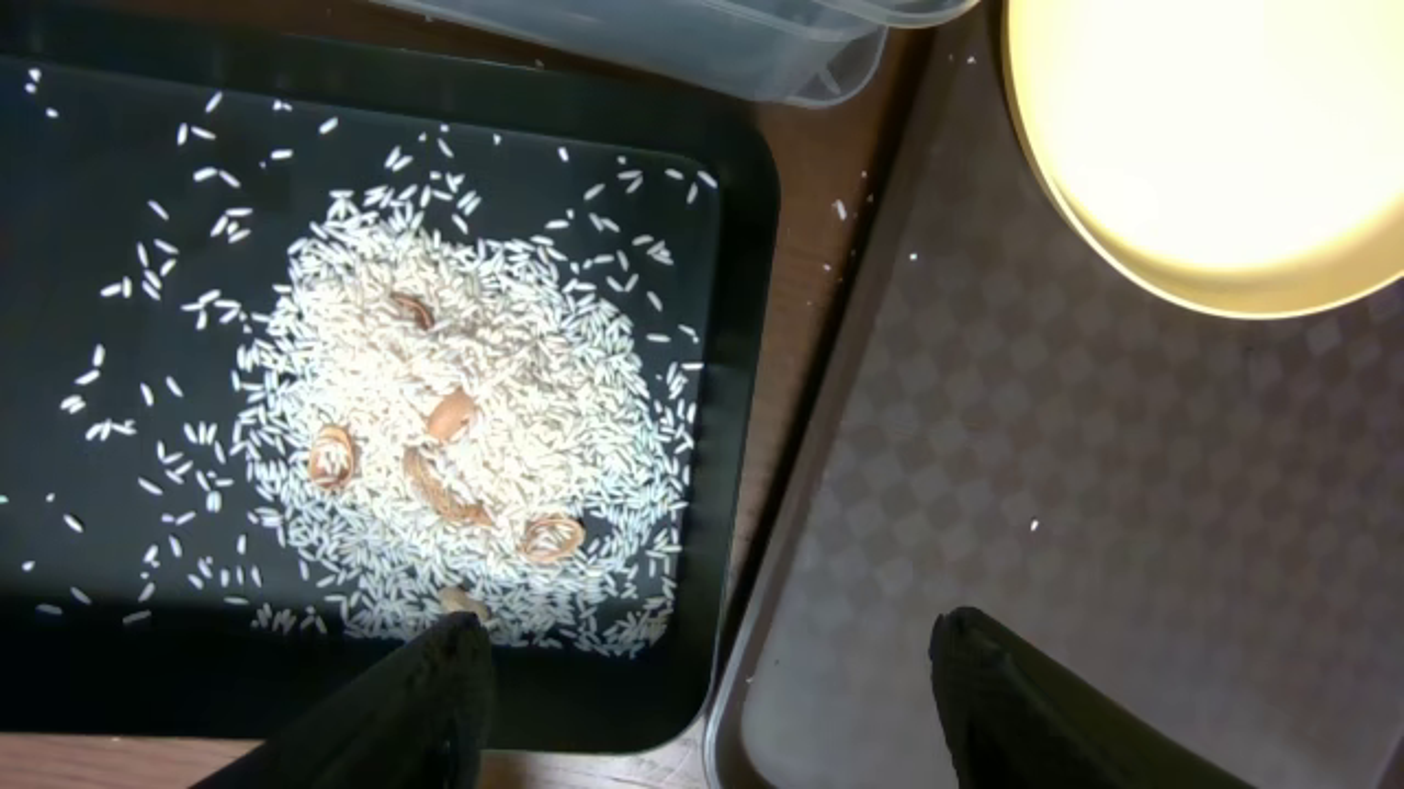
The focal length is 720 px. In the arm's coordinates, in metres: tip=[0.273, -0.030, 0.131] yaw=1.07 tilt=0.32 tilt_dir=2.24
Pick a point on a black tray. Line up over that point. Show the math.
Black tray: at (191, 678)
Going straight down, the gripper lands at: (649, 431)
Gap right in the picture ≈ -0.143 m
Gap up in the picture ≈ -0.076 m
Picture right, in the arm's axes = (cos(yaw), sin(yaw)) = (cos(1.07), sin(1.07)) = (0.480, 0.877)
Picture up, in the arm's axes = (-sin(yaw), cos(yaw)) = (-0.877, 0.480)
Move = gap right × picture right + gap up × picture up = -0.143 × (0.480, 0.877) + (-0.076) × (-0.877, 0.480) = (-0.002, -0.162) m
Target = tip + move = (0.273, -0.030) + (-0.002, -0.162) = (0.271, -0.192) m
Length of the move = √((-0.002)² + (-0.162)²) = 0.162 m
Already lined up (within 0.02 m)? 0.162 ≥ 0.02, so no
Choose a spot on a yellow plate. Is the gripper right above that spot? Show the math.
Yellow plate: at (1212, 121)
Going straight down, the gripper lands at: (649, 431)
Gap right in the picture ≈ 0.183 m
Gap up in the picture ≈ 0.103 m
Picture right, in the arm's axes = (cos(yaw), sin(yaw)) = (cos(1.07), sin(1.07)) = (0.480, 0.877)
Picture up, in the arm's axes = (-sin(yaw), cos(yaw)) = (-0.877, 0.480)
Move = gap right × picture right + gap up × picture up = 0.183 × (0.480, 0.877) + 0.103 × (-0.877, 0.480) = (-0.002, 0.210) m
Target = tip + move = (0.273, -0.030) + (-0.002, 0.210) = (0.271, 0.180) m
Length of the move = √((-0.002)² + 0.210²) = 0.210 m
Lined up (within 0.02 m)? 0.210 ≥ 0.02, so no
